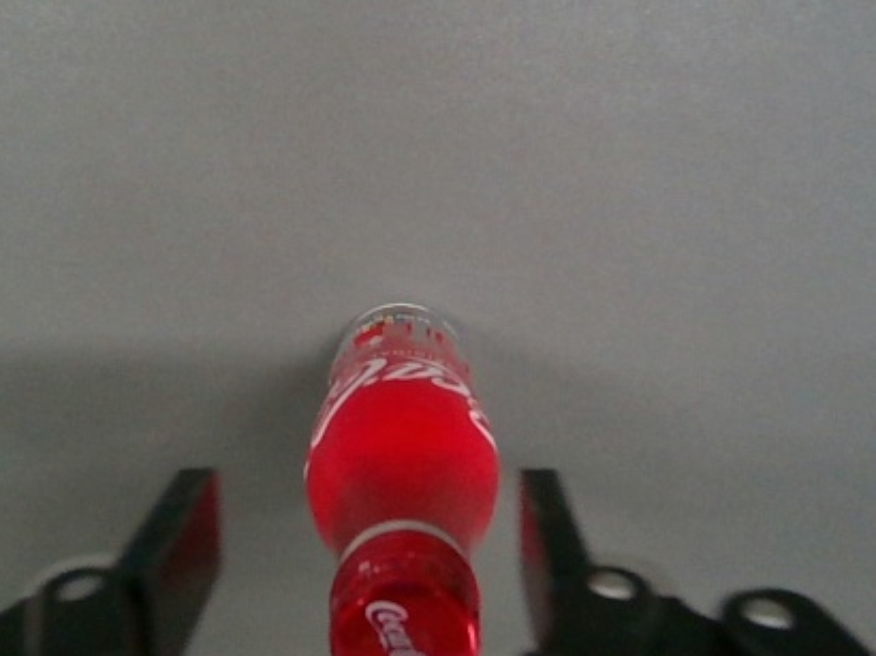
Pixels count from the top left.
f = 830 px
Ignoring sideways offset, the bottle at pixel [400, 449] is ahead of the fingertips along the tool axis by 3.4 centimetres.
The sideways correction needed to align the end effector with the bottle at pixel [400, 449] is 0.7 centimetres to the right.
